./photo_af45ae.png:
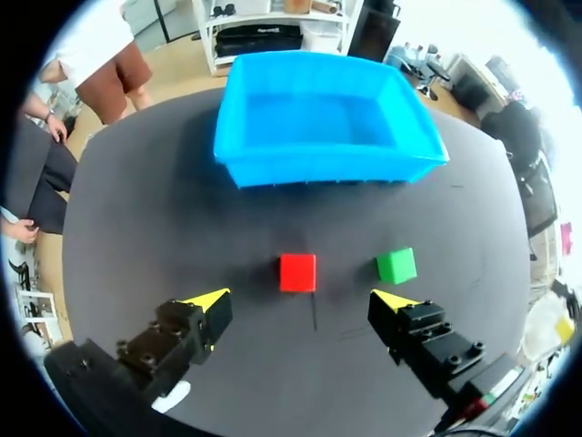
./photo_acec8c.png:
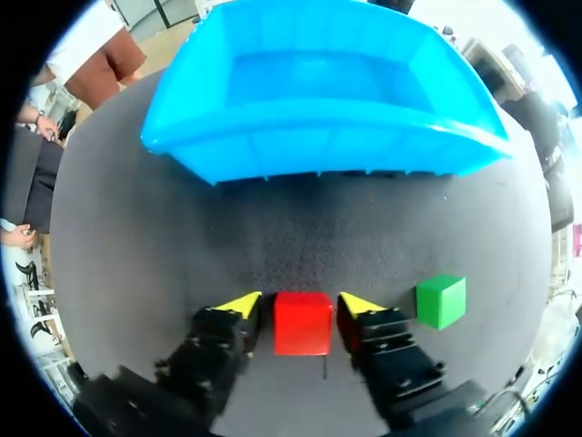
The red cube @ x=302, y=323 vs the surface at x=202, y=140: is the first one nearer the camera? no
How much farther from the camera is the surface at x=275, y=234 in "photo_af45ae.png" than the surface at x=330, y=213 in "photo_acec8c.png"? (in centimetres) 6.7 cm
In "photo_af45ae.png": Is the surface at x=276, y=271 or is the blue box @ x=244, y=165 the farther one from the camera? the surface at x=276, y=271
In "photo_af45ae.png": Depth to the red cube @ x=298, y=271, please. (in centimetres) 15.5 cm
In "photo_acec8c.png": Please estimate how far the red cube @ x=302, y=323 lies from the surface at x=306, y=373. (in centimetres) 6.2 cm
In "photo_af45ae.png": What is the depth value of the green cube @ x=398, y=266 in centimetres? 16.2 cm
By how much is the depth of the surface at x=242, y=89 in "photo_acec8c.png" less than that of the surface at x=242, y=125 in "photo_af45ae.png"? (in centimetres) 7.2 cm
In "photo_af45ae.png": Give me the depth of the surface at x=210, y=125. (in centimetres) 21.6 cm
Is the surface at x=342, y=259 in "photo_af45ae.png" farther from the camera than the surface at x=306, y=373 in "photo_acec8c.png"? yes
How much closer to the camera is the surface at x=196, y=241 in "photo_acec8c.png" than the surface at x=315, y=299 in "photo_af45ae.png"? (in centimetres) 6.0 cm
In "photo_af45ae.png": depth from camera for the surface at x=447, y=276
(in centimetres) 19.4 cm
